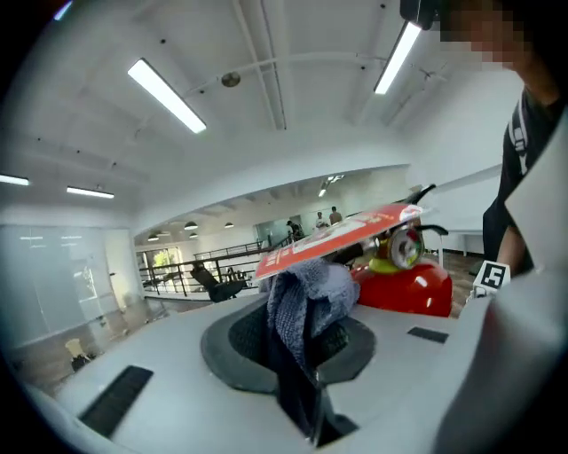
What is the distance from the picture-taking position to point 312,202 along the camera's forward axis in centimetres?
488.6

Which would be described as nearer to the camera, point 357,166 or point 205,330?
point 205,330

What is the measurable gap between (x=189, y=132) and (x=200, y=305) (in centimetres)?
379.1

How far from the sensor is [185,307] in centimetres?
238.1

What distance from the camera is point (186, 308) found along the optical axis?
2.344m

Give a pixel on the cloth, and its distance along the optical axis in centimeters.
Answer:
[306, 301], 7.5 centimeters

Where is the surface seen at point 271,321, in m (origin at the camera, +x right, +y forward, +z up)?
(-0.010, 0.080, -0.065)

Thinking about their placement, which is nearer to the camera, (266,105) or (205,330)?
(205,330)

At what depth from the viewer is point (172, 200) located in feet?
9.214

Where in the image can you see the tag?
(342, 235)

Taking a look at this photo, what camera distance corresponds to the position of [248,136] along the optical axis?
2.609m

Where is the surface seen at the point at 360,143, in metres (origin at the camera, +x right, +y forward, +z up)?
(1.692, 2.494, 1.876)

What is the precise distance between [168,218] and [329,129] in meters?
4.487

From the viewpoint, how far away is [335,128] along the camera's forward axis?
2.498m

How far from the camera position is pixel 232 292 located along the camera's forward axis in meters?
2.117

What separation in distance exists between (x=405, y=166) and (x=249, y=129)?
391.0 centimetres

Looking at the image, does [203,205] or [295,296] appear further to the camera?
[203,205]

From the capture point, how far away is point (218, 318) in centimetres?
6.4
